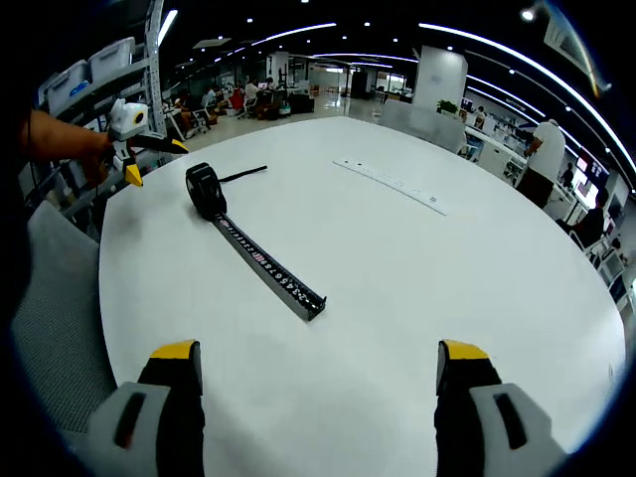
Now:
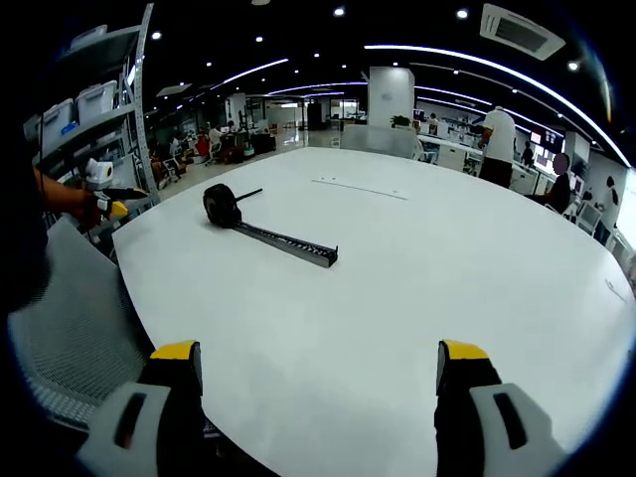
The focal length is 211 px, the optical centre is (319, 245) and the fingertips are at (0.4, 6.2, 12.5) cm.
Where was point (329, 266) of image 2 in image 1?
[311, 316]
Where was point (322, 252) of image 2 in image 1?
[305, 298]
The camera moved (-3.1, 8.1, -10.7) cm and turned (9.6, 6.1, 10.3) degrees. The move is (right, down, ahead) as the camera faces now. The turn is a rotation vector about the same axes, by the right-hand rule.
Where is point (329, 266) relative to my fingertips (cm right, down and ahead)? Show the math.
Match in image 1: (311, 316)
Lens distortion: small
Corrected for the turn = (311, 316) rotated by (-9.6, -6.1, -10.3) degrees = (304, 361)
Parallax in y = 361 - 266 = 95 px
Pixels from centre = 361 - 245 = 116 px
Depth = (focal length × move down - pixels from centre × move ahead) / parallax = (211 × 8.1 - 116 × (-10.7)) / 95 = (1709.1 - (-1241.2)) / 95 = 2950.3 / 95 = 31.1 cm
Right of the camera = (x - centre x) × depth / focal length = (329 - 319) × 31.1 / 211 = 1.5 cm
Down from the camera = (y - centre y) × depth / focal length = (266 - 245) × 31.1 / 211 = 3.1 cm
Offset = (right, down, depth) - fingertips = (1.5, 3.1, 31.1) - (0.4, 6.2, 12.5) = (1.1, -3.1, 18.6) cm
Is that point where the fingertips would close? no
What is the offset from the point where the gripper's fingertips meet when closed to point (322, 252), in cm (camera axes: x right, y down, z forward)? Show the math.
Match in image 1: (305, 298)
Lens distortion: small
Corrected for the turn = (305, 298) rotated by (-9.6, -6.1, -10.3) degrees = (295, 342)
Parallax in y = 342 - 252 = 90 px
Pixels from centre = 342 - 245 = 97 px
Depth = (focal length × move down - pixels from centre × move ahead) / parallax = (211 × 8.1 - 97 × (-10.7)) / 90 = (1709.1 - (-1037.9)) / 90 = 2747 / 90 = 30.5 cm
Right of the camera = (x - centre x) × depth / focal length = (322 - 319) × 30.5 / 211 = 0.4 cm
Down from the camera = (y - centre y) × depth / focal length = (252 - 245) × 30.5 / 211 = 1.0 cm
Offset = (right, down, depth) - fingertips = (0.4, 1.0, 30.5) - (0.4, 6.2, 12.5) = (0.0, -5.2, 18.0) cm
Is that point where the fingertips would close? no
